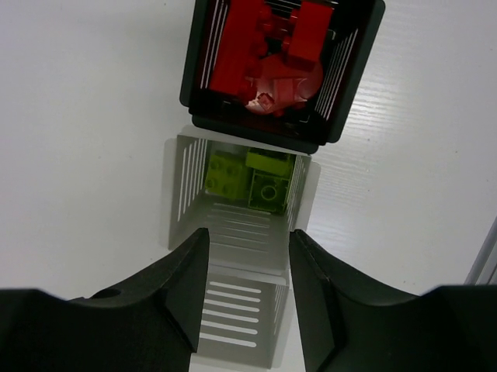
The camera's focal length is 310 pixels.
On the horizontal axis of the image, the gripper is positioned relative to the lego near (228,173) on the right.
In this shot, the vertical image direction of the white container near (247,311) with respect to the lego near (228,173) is down.
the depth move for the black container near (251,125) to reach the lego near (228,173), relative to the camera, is farther
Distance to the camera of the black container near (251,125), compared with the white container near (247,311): closer.
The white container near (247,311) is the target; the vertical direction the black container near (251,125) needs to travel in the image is down.
